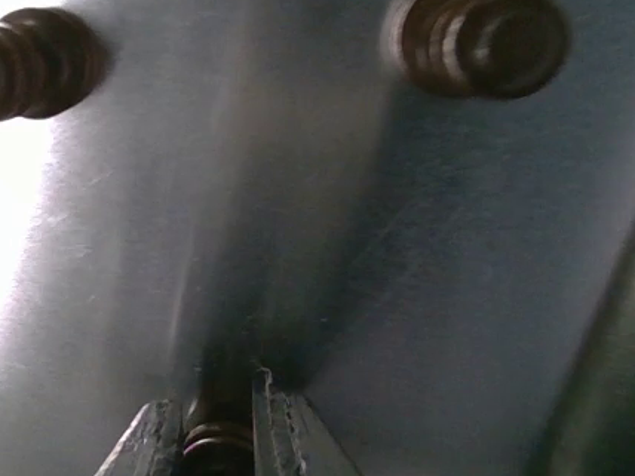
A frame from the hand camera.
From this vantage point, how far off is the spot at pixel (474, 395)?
10.9 cm
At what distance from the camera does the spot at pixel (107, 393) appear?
10.2 cm
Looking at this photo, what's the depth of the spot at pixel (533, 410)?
11.1 cm
